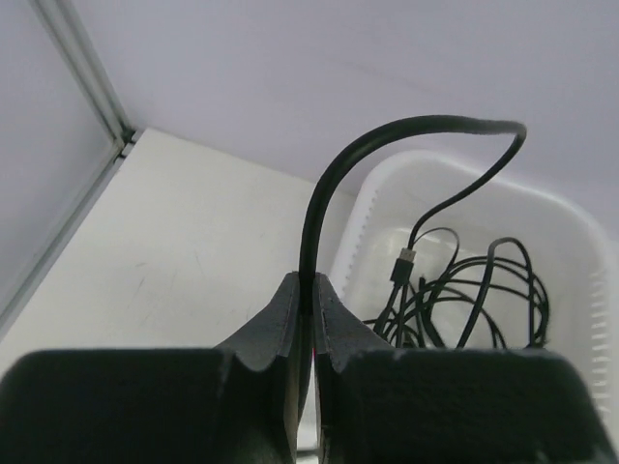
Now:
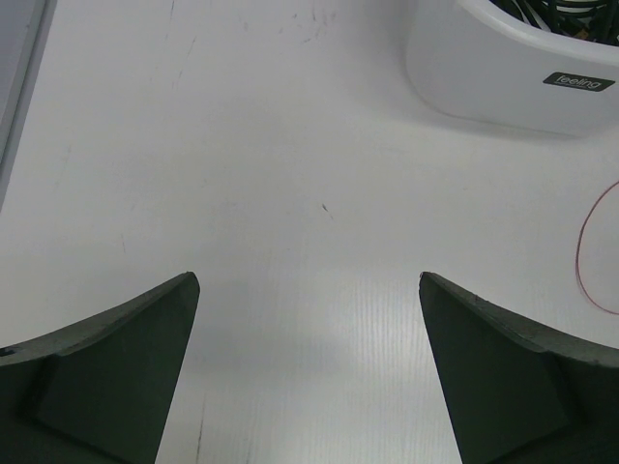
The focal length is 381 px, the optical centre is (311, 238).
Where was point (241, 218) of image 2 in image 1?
out of view
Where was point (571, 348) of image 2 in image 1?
on the gripper
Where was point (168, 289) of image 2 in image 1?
on the gripper
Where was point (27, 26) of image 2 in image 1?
[31, 266]
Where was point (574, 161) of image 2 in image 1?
out of view
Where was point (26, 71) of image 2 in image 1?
[13, 305]
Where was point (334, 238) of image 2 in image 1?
out of view
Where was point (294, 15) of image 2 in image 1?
[232, 314]
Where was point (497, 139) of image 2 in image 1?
out of view
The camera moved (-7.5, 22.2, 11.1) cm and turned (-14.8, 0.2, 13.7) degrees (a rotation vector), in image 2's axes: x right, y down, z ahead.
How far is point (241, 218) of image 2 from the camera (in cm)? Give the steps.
Same point in image 1: out of view, so can't triangulate
Depth by eye ≈ 34.7 cm
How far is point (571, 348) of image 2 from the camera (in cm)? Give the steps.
Same point in image 1: it moves with the camera, so can't triangulate
Depth by eye ≈ 7.5 cm
